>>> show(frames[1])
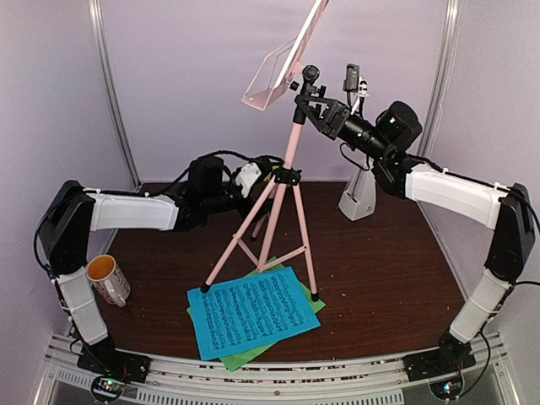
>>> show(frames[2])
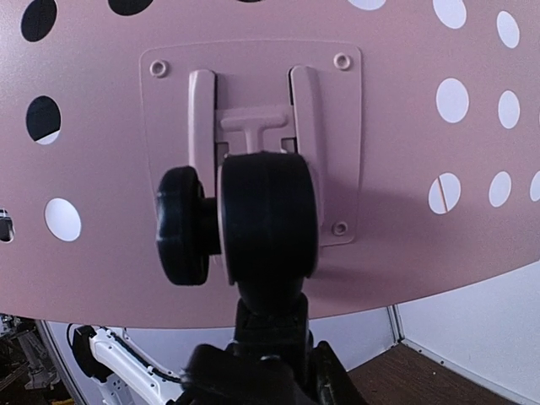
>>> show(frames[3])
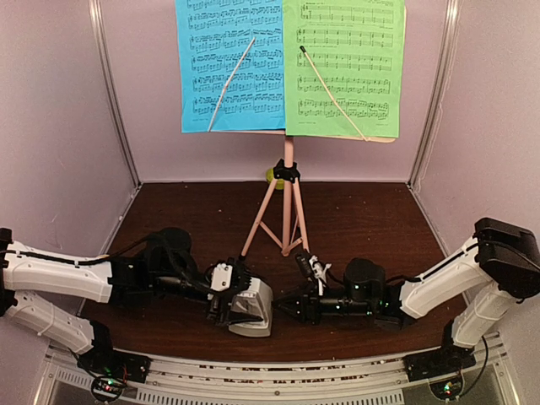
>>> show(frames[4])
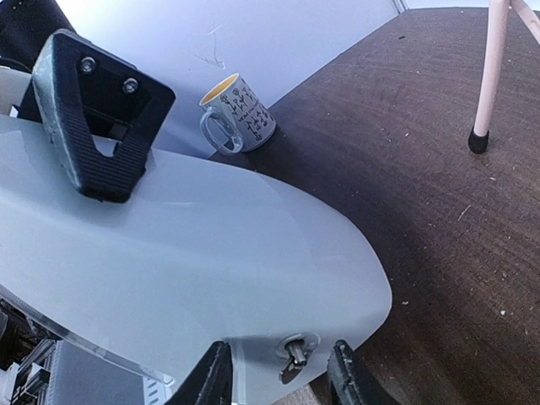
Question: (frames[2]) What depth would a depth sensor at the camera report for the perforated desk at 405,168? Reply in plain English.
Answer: The camera is 10.5 cm from the perforated desk at 405,168.

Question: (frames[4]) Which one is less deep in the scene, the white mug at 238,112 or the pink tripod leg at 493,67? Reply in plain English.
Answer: It looks like the pink tripod leg is nearer.

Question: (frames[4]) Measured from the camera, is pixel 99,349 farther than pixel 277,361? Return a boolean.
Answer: False

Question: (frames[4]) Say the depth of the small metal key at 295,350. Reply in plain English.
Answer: About 9.9 cm from the camera.

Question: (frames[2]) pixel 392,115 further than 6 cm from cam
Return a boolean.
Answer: True

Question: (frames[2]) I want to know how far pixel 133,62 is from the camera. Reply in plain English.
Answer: It's about 8.2 cm away.

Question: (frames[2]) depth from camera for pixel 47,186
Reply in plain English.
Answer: About 8.7 cm.

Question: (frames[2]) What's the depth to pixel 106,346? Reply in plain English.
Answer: Approximately 33.7 cm.

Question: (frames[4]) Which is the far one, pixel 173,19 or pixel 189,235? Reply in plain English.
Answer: Pixel 173,19 sits farther back.

